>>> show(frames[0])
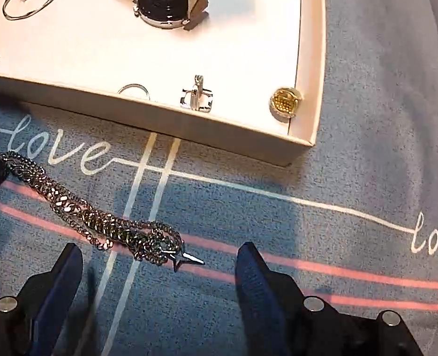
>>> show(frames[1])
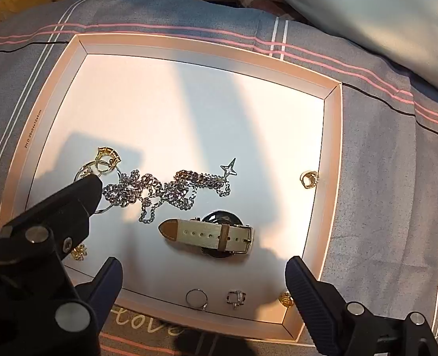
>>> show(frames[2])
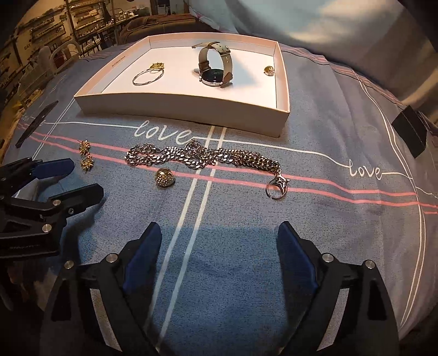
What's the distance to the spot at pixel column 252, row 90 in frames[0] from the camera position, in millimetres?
Roughly 153 millimeters from the viewpoint.

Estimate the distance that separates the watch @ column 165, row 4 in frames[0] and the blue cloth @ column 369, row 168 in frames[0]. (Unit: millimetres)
Estimated: 152 millimeters.

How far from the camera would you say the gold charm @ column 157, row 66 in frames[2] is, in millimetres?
Approximately 227 millimeters.

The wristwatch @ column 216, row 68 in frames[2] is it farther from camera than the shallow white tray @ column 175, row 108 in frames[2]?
Yes

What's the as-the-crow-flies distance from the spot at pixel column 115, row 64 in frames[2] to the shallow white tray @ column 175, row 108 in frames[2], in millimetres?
Estimated: 209 millimeters.

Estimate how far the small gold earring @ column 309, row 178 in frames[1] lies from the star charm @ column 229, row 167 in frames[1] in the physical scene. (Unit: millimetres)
Best guess: 78 millimeters.

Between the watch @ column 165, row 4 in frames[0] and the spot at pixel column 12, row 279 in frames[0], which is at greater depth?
The farther one is the watch @ column 165, row 4 in frames[0].

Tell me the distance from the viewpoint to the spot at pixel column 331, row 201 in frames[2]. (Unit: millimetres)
I'd say 132 millimeters.

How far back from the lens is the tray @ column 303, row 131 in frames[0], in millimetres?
It's 125 millimeters away.

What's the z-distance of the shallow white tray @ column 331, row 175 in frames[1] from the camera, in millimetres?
Its depth is about 197 millimeters.

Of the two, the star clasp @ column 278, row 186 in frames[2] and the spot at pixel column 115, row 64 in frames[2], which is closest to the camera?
The star clasp @ column 278, row 186 in frames[2].

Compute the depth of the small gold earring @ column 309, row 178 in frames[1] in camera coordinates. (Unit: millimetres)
221 millimeters, roughly.

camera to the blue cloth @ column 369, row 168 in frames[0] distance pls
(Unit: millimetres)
About 150 millimeters.

